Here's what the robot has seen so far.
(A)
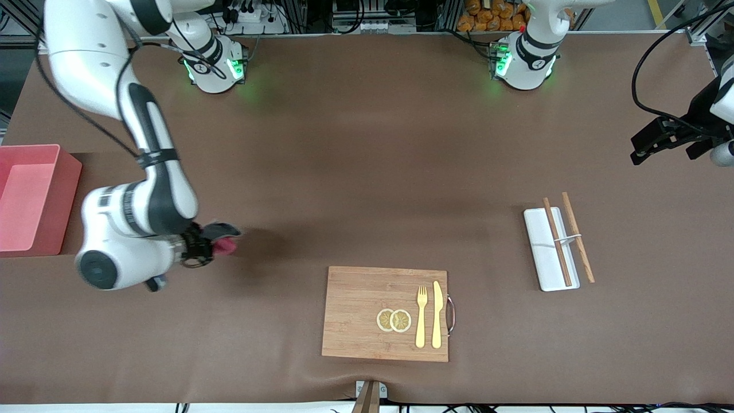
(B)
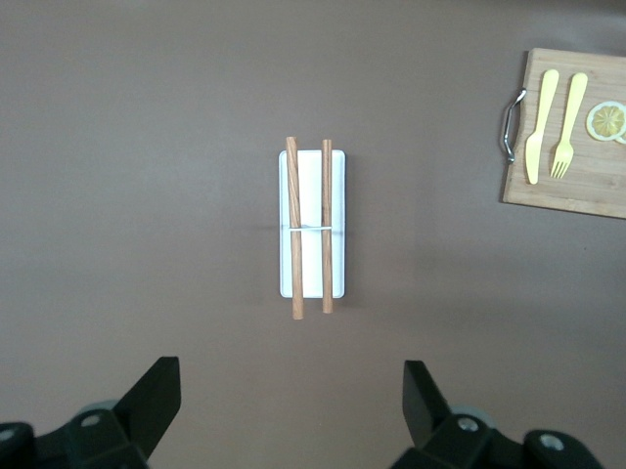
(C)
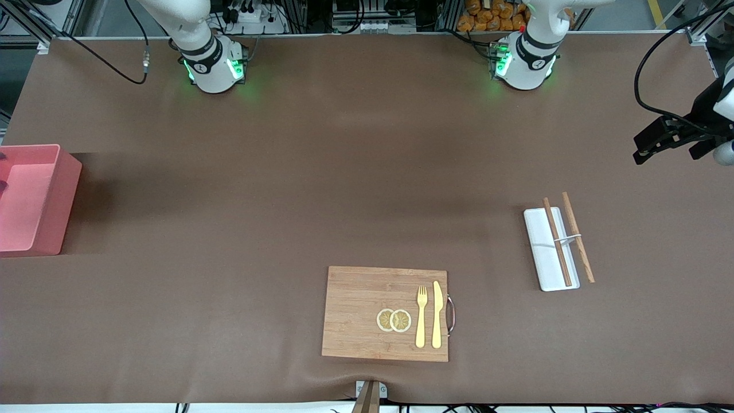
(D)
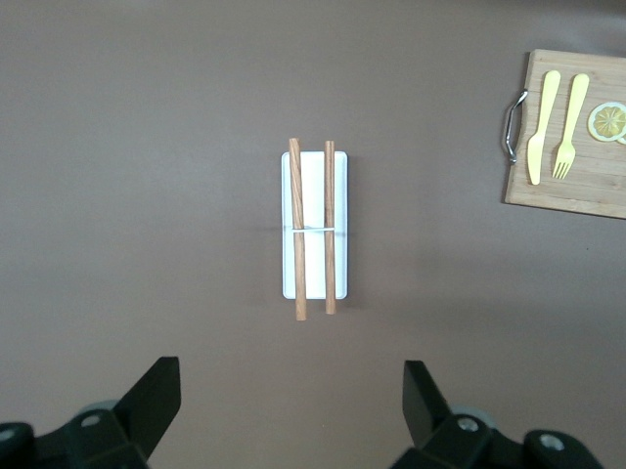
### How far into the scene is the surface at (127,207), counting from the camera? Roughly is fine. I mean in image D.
About 639 mm

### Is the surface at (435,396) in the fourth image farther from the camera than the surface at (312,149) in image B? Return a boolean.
False

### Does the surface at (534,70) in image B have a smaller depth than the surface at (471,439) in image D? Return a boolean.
False

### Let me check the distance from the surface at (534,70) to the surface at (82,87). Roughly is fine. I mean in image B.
About 727 mm

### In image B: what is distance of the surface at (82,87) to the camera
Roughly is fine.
About 625 mm

